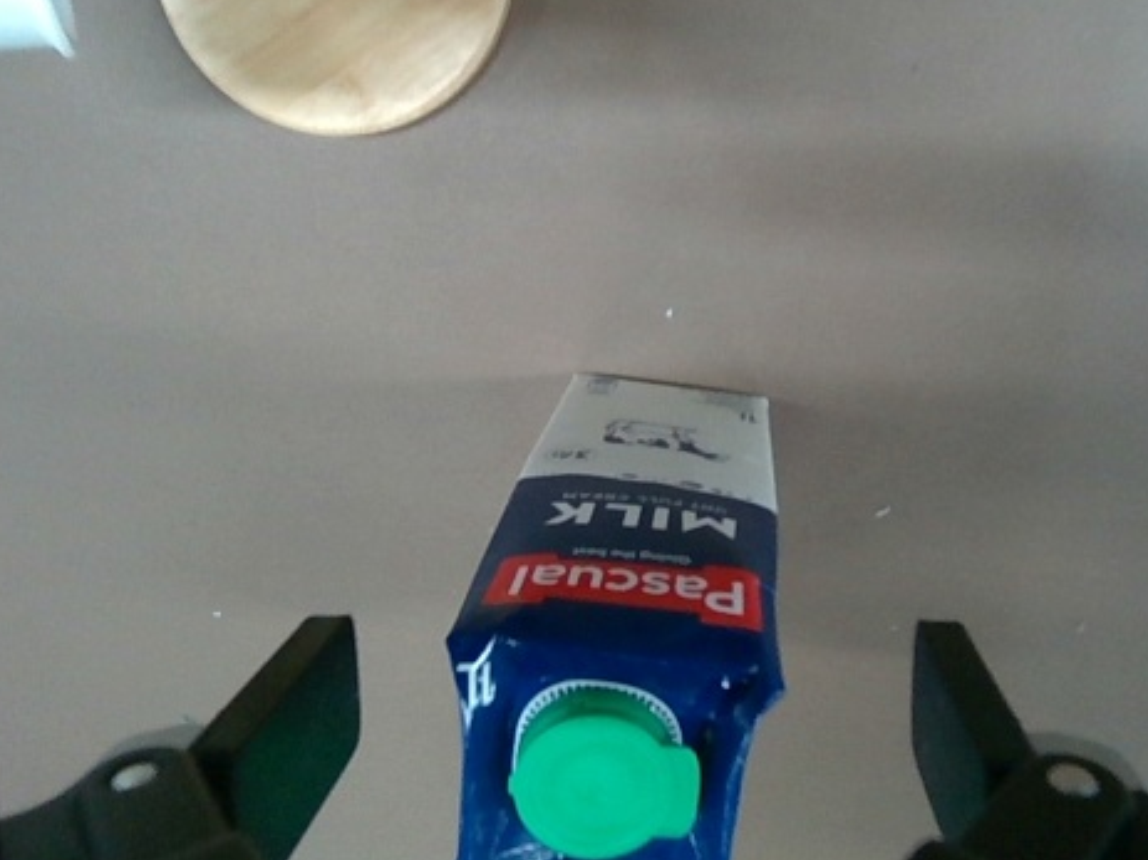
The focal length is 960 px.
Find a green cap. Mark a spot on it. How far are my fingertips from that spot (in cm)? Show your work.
Where the fingertips would meet: pixel (634, 678), depth ≈ 16.4 cm
Green cap: pixel (601, 781), depth ≈ 17.8 cm
Ahead = object depth − fingertip depth = 17.8 − 16.4 = 1.4 cm
Right of the fingertips ≈ -0.7 cm
Down from the fingertips ≈ 2.5 cm
Distance = √(ahead² + right² + down²) = √(1.4² + (-0.7)² + 2.5²) = 2.9 cm
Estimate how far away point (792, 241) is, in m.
0.356
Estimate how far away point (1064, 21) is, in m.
0.337
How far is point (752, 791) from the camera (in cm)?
40.6
